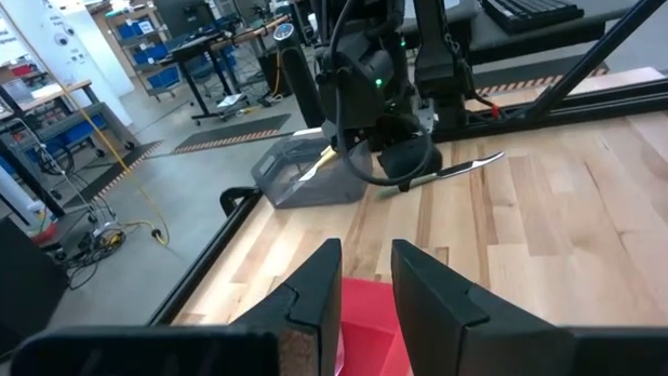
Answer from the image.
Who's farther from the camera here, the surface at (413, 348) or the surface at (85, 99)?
The surface at (85, 99).
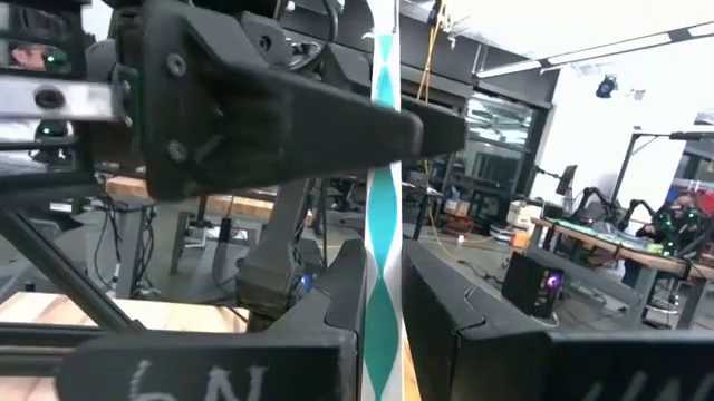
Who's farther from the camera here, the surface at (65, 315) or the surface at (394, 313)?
The surface at (65, 315).
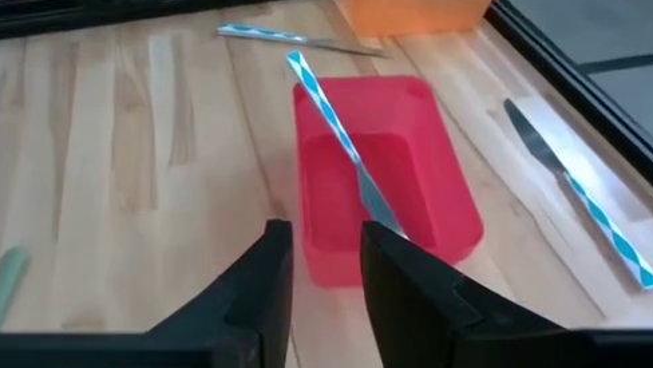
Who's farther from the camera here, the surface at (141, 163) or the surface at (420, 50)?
The surface at (420, 50).
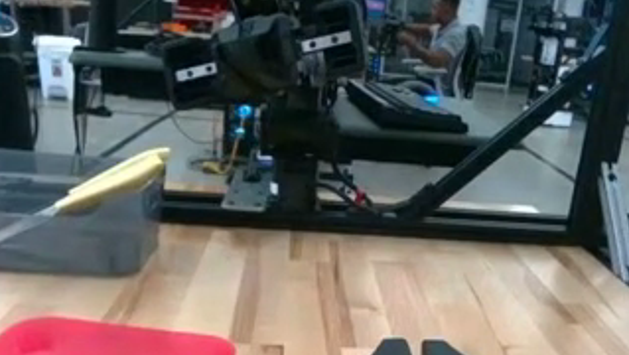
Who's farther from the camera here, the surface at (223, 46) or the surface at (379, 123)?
The surface at (379, 123).
